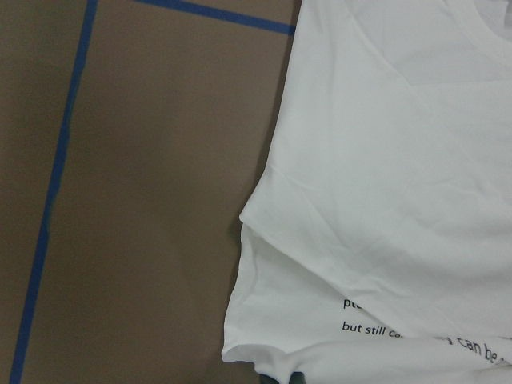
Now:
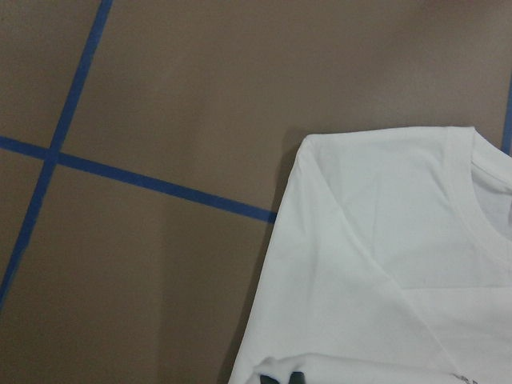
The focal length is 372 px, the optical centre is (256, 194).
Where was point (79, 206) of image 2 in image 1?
[124, 27]
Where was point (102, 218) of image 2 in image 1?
[144, 37]
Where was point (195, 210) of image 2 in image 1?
[224, 26]
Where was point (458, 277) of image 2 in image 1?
[460, 73]
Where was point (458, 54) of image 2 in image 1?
out of view
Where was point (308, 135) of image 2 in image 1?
out of view
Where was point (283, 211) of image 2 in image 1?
[302, 20]
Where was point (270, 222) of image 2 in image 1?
[291, 35]
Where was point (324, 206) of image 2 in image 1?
[337, 17]
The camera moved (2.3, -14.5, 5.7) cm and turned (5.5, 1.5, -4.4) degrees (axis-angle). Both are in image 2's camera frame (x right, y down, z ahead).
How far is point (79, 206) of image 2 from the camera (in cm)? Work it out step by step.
Match in image 1: (124, 27)
Lens distortion: small
Without the rotation = (124, 27) rotated by (-5.5, -1.5, 4.4) degrees = (130, 57)
Parallax in y = 57 − 206 = -149 px
Pixels from centre = 57 − 194 = -137 px
Depth = (focal length × move down − pixels from centre × move ahead) ÷ parallax = (372 × (-14.5) − (-137) × 5.7) ÷ (-149) = (-5394 − (-780.9)) ÷ (-149) = -4613.1 ÷ (-149) = 31.0 cm
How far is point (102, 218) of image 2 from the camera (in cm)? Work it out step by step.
Match in image 1: (144, 37)
Lens distortion: small
Without the rotation = (144, 37) rotated by (-5.5, -1.5, 4.4) degrees = (148, 68)
Parallax in y = 68 − 218 = -150 px
Pixels from centre = 68 − 194 = -126 px
Depth = (focal length × move down − pixels from centre × move ahead) ÷ parallax = (372 × (-14.5) − (-126) × 5.7) ÷ (-150) = (-5394 − (-718.2)) ÷ (-150) = -4675.8 ÷ (-150) = 31.2 cm
